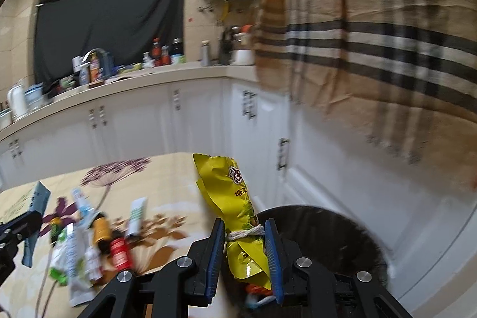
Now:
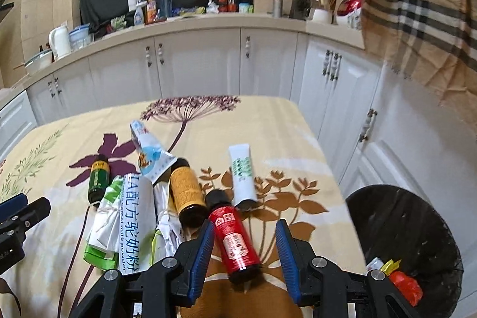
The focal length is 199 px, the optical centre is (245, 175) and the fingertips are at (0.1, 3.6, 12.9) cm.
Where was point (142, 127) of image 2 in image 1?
[80, 192]
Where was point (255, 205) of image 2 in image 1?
[140, 238]
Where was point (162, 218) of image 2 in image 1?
[87, 249]
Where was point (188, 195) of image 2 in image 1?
[100, 234]
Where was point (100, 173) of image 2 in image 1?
[56, 226]
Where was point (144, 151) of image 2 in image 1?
[80, 210]
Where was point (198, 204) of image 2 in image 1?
[104, 238]
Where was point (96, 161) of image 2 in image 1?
[53, 218]
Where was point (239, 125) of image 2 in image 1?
[144, 182]
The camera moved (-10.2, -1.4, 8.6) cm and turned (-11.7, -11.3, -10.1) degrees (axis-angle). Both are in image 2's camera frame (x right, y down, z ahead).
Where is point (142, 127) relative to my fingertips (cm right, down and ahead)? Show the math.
In image 1: (80, 192)
Lens distortion: too large to triangulate
Estimated depth ≈ 20.8 cm
Right of the camera ≈ -12.3 cm
Down from the camera ≈ -5.7 cm
From the fingertips = (right, down, depth) - fingertips = (-12.3, -5.7, 20.8) - (0.1, 3.6, 12.9) = (-12.4, -9.3, 7.9) cm
Would the fingertips close on that exact spot? no
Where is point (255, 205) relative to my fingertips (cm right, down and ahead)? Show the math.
In image 1: (140, 238)
Lens distortion: too large to triangulate
Estimated depth ≈ 16.8 cm
Right of the camera = (x - centre x) * depth / focal length = (255 - 245) * 16.8 / 199 = 0.8 cm
Down from the camera = (y - centre y) * depth / focal length = (205 - 175) * 16.8 / 199 = 2.5 cm
From the fingertips = (right, down, depth) - fingertips = (0.8, 2.5, 16.8) - (0.1, 3.6, 12.9) = (0.7, -1.1, 3.9) cm
Would the fingertips close on that exact spot? no
